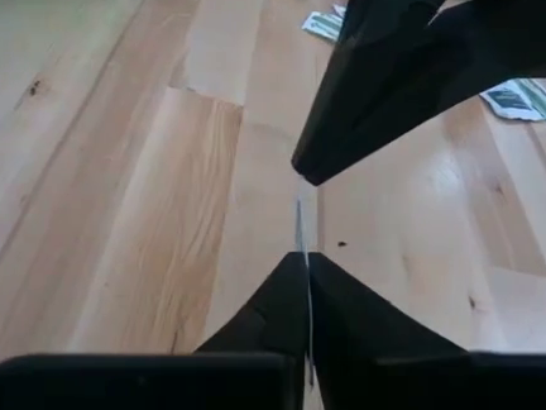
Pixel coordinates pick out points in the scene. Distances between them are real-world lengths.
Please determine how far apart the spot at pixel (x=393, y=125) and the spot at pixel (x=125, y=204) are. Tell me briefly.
Approximately 4.6 inches.

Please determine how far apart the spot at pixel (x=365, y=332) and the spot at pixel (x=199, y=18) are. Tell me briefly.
Approximately 10.6 inches.

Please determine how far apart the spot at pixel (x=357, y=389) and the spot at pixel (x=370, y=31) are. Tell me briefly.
Approximately 3.0 inches.

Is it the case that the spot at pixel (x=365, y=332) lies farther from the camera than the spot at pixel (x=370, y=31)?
No.

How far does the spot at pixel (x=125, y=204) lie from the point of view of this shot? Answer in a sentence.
That's 6.8 inches.

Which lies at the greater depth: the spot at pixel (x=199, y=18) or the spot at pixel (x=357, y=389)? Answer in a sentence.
The spot at pixel (x=199, y=18) is deeper.

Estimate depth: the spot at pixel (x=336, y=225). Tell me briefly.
Roughly 7.9 inches from the viewpoint.

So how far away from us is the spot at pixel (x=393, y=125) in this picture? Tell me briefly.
Around 4.1 inches.

